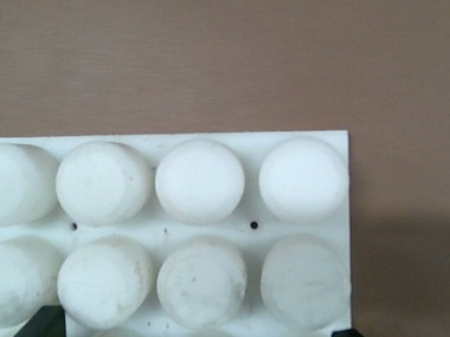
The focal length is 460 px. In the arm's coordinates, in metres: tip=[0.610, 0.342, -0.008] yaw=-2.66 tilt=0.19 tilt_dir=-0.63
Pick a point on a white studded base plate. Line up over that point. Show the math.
White studded base plate: pixel (211, 221)
Where the gripper would land: (208, 317)
Offset right in the picture ≈ 0.006 m
Offset up in the picture ≈ 0.037 m
Picture right, in the arm's axes = (cos(yaw), sin(yaw)) = (cos(-2.66), sin(-2.66)) = (-0.886, -0.463)
Picture up, in the arm's axes = (-sin(yaw), cos(yaw)) = (0.463, -0.886)
Move = offset right * picture right + offset up * picture up = 0.006 * (-0.886, -0.463) + 0.037 * (0.463, -0.886) = (0.012, -0.036) m
New position = tip + move = (0.610, 0.342) + (0.012, -0.036) = (0.622, 0.306) m
Length of the move = sqrt(0.012^2 + (-0.036)^2) = 0.038 m
Lined up to begin with (within 0.02 m)? 0.038 >= 0.02, so no
